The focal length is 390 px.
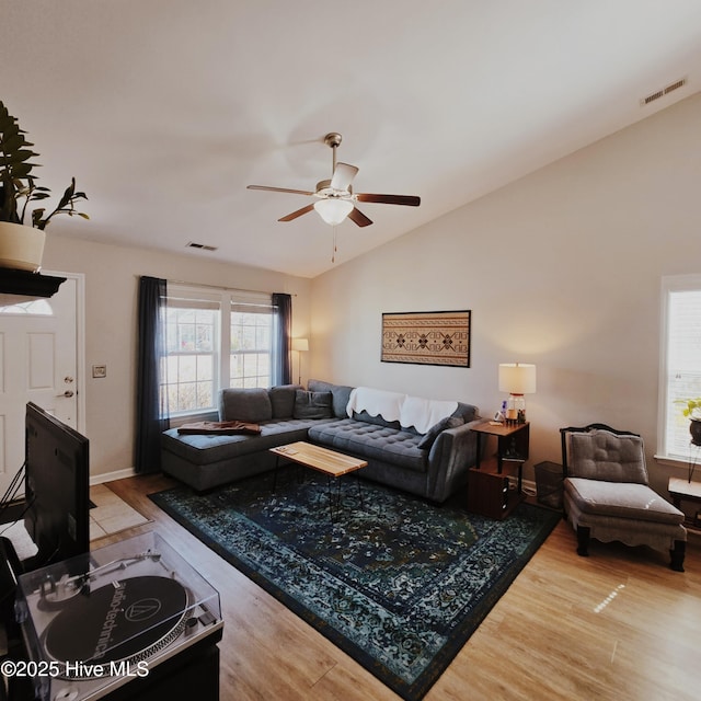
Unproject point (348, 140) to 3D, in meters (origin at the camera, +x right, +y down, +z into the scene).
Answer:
(-0.01, -1.59, 2.94)

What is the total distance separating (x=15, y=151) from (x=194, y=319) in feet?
13.1

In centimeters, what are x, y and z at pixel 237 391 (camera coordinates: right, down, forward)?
(-140, 51, 479)

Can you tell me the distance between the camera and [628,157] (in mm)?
3400

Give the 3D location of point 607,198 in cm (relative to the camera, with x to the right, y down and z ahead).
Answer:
(233, -137, 351)

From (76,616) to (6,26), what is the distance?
243cm

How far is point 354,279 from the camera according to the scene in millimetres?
5535

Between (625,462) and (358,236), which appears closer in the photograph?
(625,462)

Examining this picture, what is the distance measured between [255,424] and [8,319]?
8.23ft

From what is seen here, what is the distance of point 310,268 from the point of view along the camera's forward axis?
5695mm

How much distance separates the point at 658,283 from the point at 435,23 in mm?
2711

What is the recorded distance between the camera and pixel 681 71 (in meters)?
2.82

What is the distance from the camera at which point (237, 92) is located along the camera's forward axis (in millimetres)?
2344

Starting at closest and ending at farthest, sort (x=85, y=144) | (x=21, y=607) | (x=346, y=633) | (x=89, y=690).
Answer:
(x=89, y=690)
(x=21, y=607)
(x=346, y=633)
(x=85, y=144)

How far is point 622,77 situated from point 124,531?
5059mm

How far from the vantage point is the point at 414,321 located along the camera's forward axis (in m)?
4.83

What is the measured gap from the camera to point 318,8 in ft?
6.35

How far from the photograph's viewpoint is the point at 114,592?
928mm

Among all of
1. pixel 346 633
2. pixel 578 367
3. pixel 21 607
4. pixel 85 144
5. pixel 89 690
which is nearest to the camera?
pixel 89 690

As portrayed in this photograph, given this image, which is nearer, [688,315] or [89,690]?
[89,690]

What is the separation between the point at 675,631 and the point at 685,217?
298 centimetres

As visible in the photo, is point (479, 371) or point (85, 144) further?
point (479, 371)

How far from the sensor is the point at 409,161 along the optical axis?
336 centimetres
